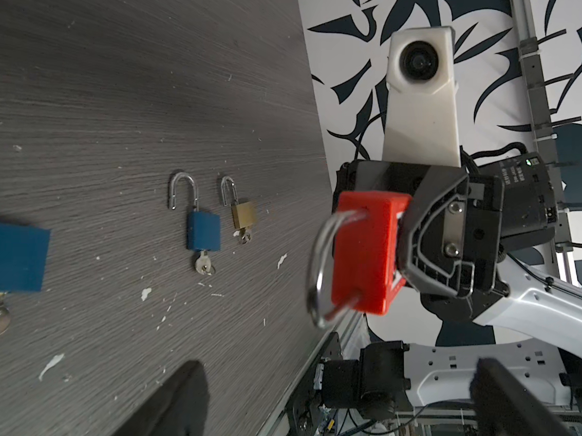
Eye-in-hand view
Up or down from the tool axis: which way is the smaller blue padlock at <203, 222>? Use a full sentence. In the gripper frame, the vertical direction toward the smaller blue padlock at <203, 222> is down.
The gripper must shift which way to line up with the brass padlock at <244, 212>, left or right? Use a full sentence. Relative to the gripper, the brass padlock at <244, 212> is on the left.
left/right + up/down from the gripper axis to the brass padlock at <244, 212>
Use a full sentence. To line the gripper up with the brass padlock at <244, 212> in its own frame, it should move 0.109 metres left and 0.130 metres down.
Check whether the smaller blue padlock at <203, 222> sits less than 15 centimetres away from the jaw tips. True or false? false
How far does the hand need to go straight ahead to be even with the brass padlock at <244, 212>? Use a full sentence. Depth-wise, along the approach, the brass padlock at <244, 212> lies in front of the fingers by 0.305 metres.
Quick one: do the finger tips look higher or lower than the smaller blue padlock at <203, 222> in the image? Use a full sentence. In the image, the finger tips appear lower than the smaller blue padlock at <203, 222>.
